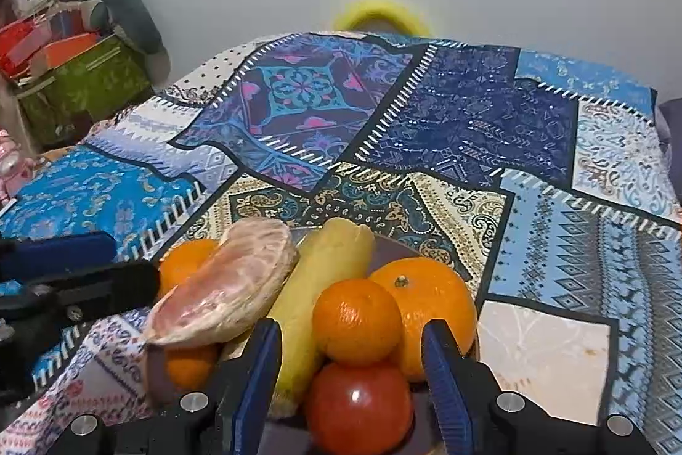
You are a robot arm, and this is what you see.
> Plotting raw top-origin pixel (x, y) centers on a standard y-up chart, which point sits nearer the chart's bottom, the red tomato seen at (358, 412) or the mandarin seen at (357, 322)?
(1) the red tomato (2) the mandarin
(2) the mandarin
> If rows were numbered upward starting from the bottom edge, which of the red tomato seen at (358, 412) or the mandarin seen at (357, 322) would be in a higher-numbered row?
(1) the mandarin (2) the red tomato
(1) the mandarin
